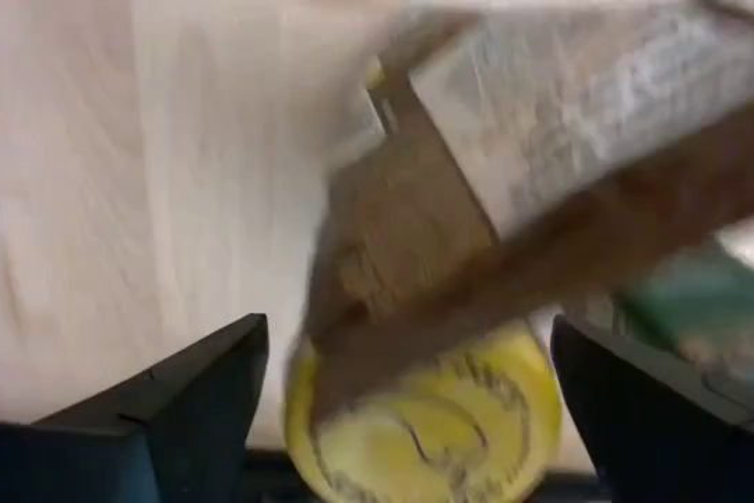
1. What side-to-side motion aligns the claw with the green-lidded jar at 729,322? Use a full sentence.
To line the gripper up with the green-lidded jar at 729,322, it needs to move 8 cm to the right.
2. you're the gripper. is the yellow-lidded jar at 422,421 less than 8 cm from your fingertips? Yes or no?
Yes.
